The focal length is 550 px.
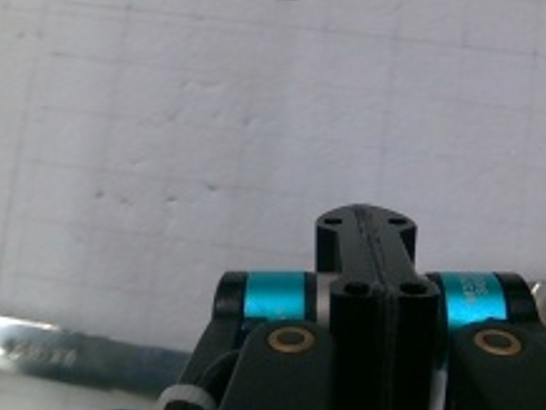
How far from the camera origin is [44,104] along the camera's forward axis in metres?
0.20

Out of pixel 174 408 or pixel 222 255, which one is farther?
pixel 222 255

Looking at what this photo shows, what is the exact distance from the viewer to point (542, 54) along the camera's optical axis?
0.18m

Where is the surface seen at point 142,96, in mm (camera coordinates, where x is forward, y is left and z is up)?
(196, 45, 38)

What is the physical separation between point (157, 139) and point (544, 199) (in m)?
0.13

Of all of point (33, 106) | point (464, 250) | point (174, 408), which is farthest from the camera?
point (33, 106)

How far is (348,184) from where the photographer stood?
0.18 metres

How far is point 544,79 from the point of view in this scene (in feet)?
0.60

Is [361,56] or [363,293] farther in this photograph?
[361,56]

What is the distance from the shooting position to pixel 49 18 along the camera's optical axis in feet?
0.67

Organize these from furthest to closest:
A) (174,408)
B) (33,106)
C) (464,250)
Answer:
(33,106) → (464,250) → (174,408)

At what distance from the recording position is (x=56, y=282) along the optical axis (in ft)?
0.63

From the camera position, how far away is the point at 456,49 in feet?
0.61

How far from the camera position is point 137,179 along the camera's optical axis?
19.2 centimetres

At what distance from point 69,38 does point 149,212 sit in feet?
0.23

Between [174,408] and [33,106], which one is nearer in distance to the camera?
[174,408]

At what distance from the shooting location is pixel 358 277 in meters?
0.07

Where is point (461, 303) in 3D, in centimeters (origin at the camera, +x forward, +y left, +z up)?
(7.3, -2.6, -1.3)

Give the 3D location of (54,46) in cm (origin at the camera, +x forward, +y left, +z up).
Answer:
(20.1, 7.7, 5.6)

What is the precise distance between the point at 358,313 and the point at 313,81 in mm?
132

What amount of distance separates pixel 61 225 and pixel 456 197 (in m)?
0.14

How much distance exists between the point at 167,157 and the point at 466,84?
10.6cm
